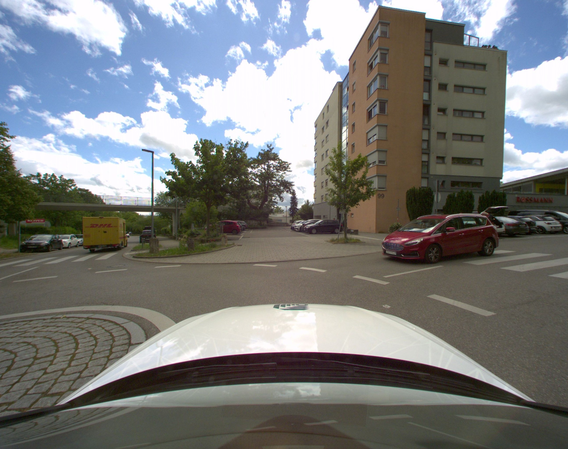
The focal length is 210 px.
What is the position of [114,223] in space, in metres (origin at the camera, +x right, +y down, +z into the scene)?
(-13.31, -0.02, 16.35)

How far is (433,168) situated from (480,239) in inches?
782

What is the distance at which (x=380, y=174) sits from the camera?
23.2 metres

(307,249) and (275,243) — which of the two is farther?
(275,243)

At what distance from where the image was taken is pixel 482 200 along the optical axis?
850 inches

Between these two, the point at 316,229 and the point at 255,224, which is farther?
the point at 255,224

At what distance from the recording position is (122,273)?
773 cm

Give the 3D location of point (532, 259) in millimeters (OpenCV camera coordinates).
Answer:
(8268, 1191, 7188)

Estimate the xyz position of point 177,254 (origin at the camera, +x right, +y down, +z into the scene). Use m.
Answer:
(-5.94, 1.68, 11.45)

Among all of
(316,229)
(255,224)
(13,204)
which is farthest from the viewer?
(255,224)

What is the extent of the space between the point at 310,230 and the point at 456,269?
57.3 ft

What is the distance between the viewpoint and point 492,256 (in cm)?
783

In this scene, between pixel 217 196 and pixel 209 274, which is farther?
pixel 217 196

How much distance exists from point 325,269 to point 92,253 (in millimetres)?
18396

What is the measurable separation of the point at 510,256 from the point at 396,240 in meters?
4.18

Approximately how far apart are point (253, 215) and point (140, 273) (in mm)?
32073

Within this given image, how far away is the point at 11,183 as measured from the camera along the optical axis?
1433 centimetres

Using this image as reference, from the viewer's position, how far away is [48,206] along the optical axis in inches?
1047

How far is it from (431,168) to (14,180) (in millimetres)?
35990

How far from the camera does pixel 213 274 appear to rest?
6.99 m

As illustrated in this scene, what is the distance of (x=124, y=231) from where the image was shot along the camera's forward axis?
19995 millimetres

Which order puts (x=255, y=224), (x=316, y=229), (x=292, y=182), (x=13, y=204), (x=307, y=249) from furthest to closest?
(x=292, y=182)
(x=255, y=224)
(x=316, y=229)
(x=13, y=204)
(x=307, y=249)

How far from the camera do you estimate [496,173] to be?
25.3 m
